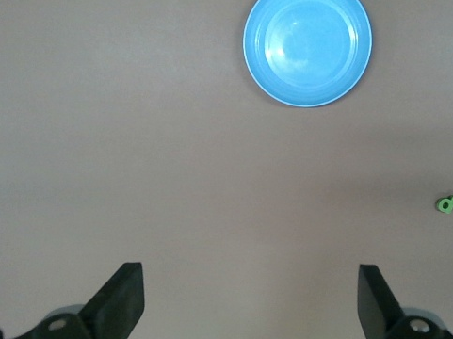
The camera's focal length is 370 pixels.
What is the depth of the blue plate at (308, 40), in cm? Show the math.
Real size ≈ 20.2 cm
Edges: (242, 41), (372, 41)
Apparent size = 372 - 242 = 130 px
Distance = focal length × real size / apparent size = 370 × 20.2 / 130 = 57.5 cm
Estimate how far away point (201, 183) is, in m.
0.639
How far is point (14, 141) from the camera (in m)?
0.647
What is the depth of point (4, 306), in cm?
70.2
